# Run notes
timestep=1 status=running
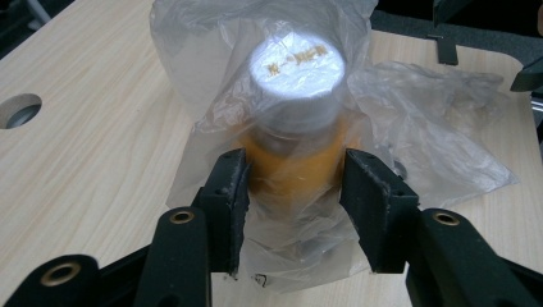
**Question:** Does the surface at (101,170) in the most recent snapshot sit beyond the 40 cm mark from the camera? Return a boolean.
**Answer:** False

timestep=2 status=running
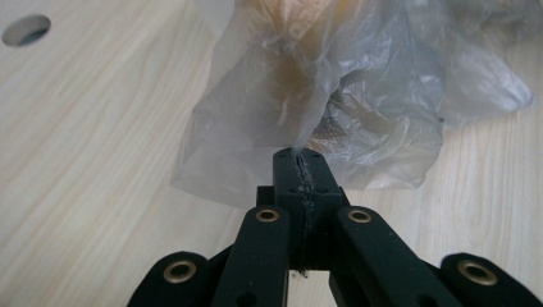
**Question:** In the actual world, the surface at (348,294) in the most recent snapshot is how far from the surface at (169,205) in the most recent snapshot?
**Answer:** 16.2 cm.

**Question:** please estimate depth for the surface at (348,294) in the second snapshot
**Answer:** 6.8 cm.

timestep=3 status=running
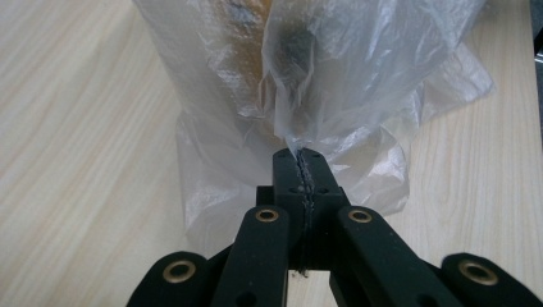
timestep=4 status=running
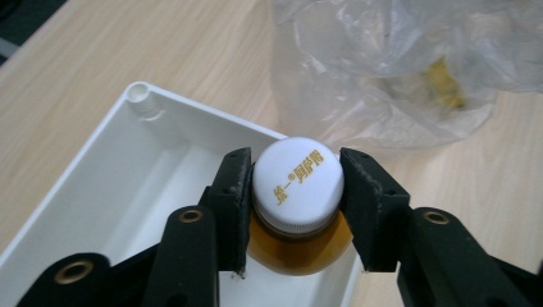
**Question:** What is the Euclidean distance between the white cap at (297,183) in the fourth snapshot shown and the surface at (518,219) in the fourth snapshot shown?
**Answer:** 25.8 cm.

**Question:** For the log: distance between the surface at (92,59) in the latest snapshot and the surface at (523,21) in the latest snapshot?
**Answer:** 39.7 cm.

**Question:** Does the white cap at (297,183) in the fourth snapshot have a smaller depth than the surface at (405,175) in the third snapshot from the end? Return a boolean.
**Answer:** True

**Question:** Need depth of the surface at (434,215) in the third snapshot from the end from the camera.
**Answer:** 19.0 cm.

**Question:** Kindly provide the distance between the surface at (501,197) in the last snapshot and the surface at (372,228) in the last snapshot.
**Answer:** 24.8 cm.

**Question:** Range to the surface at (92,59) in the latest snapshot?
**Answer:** 32.8 cm.

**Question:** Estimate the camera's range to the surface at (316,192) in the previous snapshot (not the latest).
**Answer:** 8.2 cm.

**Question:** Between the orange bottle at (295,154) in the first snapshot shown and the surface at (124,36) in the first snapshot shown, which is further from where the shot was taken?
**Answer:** The surface at (124,36) in the first snapshot shown.

